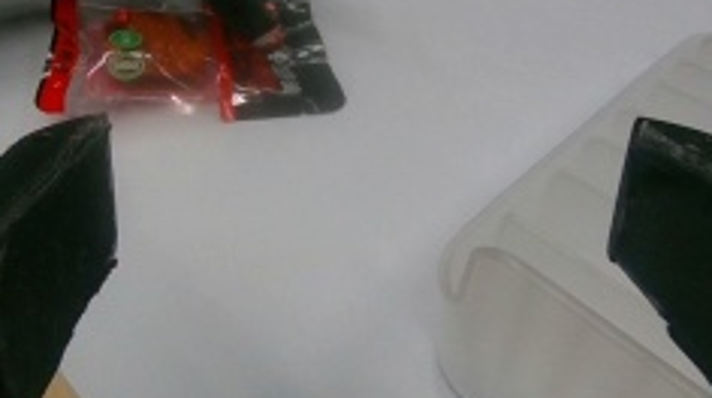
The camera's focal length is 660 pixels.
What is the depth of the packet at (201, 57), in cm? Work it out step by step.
Real span ~ 15.2 cm
Edge pixels: (51, 52), (328, 62)
Apparent span = sqrt((328 - 51)**2 + (62 - 52)**2) = 277 px
Depth = focal length * real span / apparent span = 660 * 15.2 / 277 = 36.2 cm
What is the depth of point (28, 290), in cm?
6.8
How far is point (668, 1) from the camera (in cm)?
43.6
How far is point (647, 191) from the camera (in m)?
0.091
